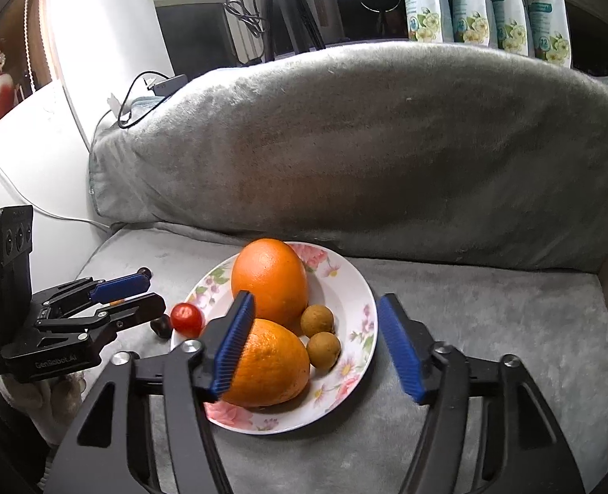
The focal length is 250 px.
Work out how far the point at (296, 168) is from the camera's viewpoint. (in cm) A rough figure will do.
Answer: 20
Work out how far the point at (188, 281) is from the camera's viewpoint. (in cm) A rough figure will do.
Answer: 29
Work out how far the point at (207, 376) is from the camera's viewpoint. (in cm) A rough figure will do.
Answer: 6
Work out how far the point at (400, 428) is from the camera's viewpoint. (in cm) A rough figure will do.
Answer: 13
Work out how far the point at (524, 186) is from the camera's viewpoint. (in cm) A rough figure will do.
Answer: 14
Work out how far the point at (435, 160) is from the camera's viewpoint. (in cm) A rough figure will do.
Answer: 16
